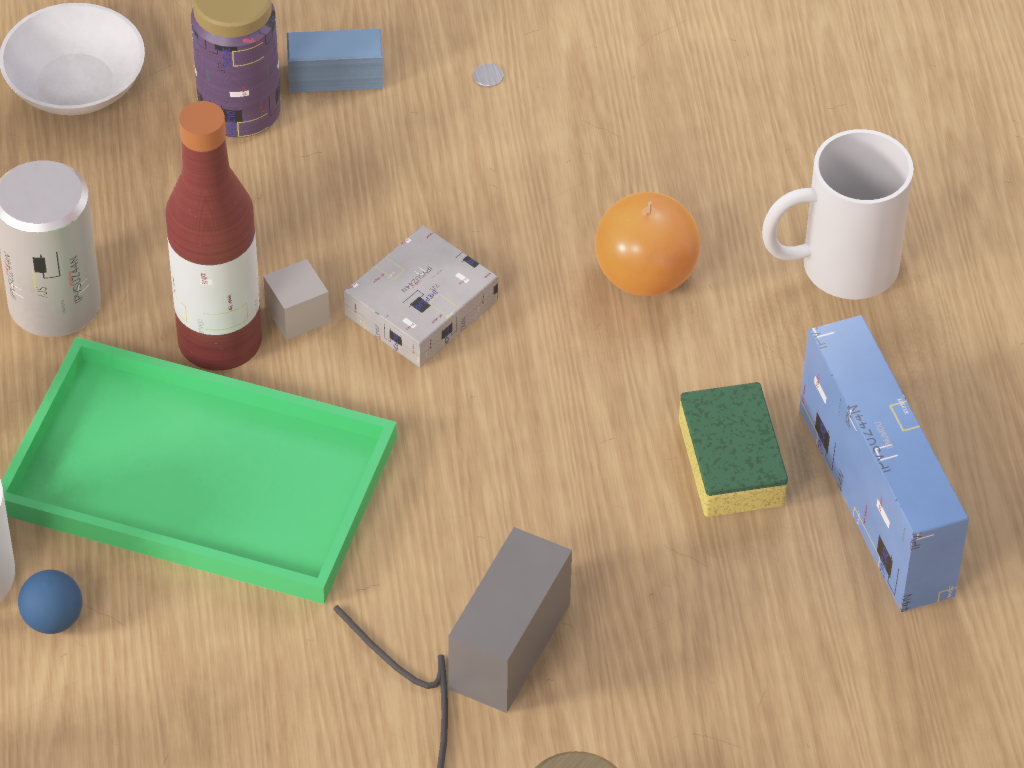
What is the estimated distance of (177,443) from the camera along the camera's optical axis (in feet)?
8.488

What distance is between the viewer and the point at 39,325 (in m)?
2.635

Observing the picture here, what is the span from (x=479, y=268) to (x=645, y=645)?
32.6cm

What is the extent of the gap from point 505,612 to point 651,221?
0.348 m

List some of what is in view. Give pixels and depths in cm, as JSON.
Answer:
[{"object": "ball", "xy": [50, 601], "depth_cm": 245.9}, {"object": "bottle", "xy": [212, 248], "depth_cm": 252.8}]

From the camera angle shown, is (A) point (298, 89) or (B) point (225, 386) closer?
(B) point (225, 386)

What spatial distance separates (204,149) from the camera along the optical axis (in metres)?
2.471

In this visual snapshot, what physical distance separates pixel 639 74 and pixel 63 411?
0.525 m

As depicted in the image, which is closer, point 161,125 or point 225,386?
point 225,386

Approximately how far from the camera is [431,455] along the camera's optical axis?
101.83 inches

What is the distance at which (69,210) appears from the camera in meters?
2.561

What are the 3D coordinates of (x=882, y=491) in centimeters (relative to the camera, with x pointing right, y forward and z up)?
(24.6, 247.8, -7.1)

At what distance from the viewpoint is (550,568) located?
2.451 meters

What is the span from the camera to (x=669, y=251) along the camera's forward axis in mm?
2629

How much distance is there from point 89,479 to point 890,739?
0.578 metres

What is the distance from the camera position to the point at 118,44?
2806 millimetres

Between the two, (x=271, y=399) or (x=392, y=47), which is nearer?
(x=271, y=399)

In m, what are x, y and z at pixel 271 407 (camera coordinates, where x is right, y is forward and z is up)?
(-0.168, 2.603, -0.016)
